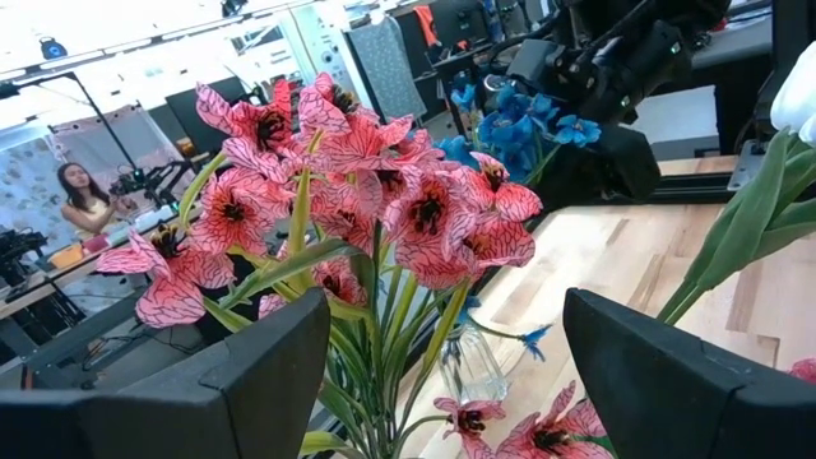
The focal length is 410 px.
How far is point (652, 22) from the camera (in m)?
0.33
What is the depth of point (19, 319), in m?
2.15
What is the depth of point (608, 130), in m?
0.30
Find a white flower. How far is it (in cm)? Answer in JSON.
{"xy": [794, 102], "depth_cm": 19.8}
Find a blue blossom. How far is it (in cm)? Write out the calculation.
Pixel: (579, 131)
Endpoints: (560, 128), (599, 135)
Size in the image = √((599 - 560)² + (135 - 128)²) = 40 px
True size ≈ 2.7 cm
Depth = focal length × true size / size in the image = 410 × 2.7 / 40 = 27.7 cm
